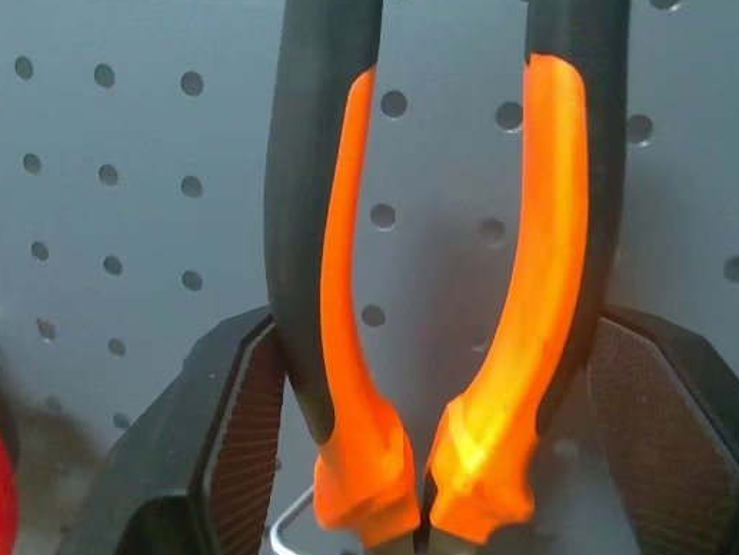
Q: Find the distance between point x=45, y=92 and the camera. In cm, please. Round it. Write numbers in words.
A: fourteen centimetres
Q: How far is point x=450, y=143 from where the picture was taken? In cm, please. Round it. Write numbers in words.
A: twelve centimetres
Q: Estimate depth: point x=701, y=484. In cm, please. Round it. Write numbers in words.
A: seven centimetres
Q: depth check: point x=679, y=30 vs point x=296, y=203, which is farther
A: point x=679, y=30
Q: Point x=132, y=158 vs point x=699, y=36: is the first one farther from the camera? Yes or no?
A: yes
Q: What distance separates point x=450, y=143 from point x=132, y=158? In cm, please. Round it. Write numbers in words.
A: eight centimetres
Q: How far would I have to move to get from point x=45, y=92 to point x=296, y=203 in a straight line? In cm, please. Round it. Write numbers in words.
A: ten centimetres
